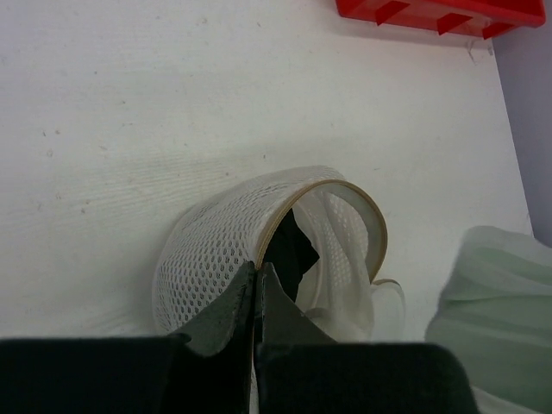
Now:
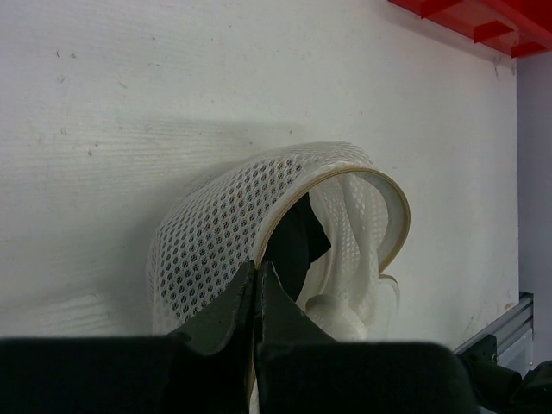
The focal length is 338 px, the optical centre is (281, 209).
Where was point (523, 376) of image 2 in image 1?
on the gripper
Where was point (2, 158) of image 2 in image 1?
[10, 228]
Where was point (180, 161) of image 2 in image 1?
[164, 203]
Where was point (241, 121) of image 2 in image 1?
[215, 156]
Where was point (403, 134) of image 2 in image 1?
[380, 135]
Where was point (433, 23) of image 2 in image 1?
[393, 26]
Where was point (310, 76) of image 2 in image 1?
[275, 102]
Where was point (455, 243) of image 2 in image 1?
[457, 230]
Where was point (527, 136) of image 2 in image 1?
[519, 111]
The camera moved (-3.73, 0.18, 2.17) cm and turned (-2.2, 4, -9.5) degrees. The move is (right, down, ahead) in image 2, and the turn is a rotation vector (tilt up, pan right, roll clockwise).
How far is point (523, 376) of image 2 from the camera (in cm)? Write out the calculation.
Same point in image 1: it moves with the camera, so can't triangulate
Estimated depth ≈ 3.2 cm
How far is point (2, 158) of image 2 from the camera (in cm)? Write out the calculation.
Same point in image 1: (10, 228)
Lens distortion: small
Corrected for the turn = (10, 228) rotated by (2.2, -4, 9.5) degrees = (-30, 166)
Parallax in x = -30 - 2 = -32 px
Pixels from centre = -30 - 281 = -311 px
Depth = (focal length × move right - pixels from centre × move ahead) / parallax = (338 × (-3.73) - (-311) × 2.17) / (-32) = (-1260.74 - (-674.87)) / (-32) = -585.87 / (-32) = 18.3 cm
